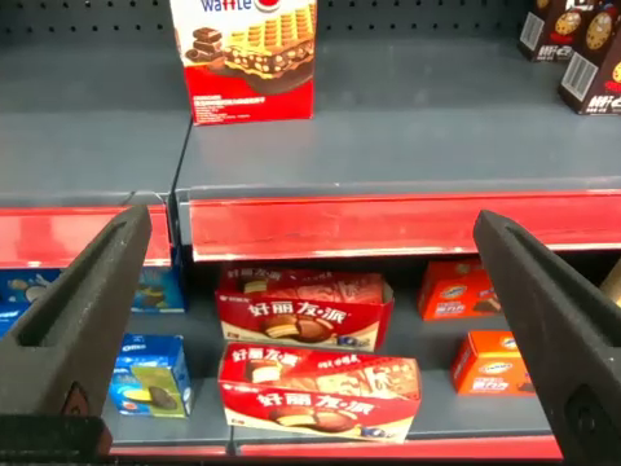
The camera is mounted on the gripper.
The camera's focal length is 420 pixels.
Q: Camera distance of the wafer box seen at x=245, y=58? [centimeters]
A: Around 28.9 cm
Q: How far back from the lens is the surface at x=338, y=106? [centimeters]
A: Around 34.5 cm
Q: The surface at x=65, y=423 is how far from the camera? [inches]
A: Around 2.4 in
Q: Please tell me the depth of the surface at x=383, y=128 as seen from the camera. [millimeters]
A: Around 321 mm
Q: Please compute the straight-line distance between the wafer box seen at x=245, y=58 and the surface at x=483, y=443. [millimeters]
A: Around 530 mm
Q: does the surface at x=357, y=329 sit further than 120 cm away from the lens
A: No
